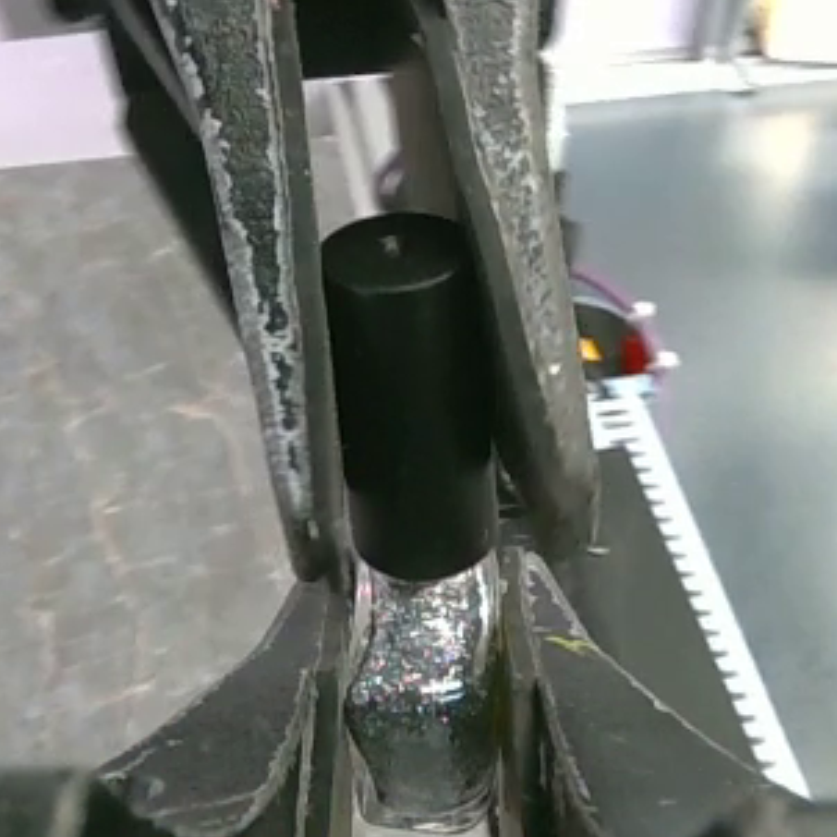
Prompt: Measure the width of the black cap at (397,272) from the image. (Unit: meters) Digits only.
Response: 0.015

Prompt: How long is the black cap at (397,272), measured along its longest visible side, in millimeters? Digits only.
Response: 37

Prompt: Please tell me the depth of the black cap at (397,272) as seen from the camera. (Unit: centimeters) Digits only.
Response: 9.8

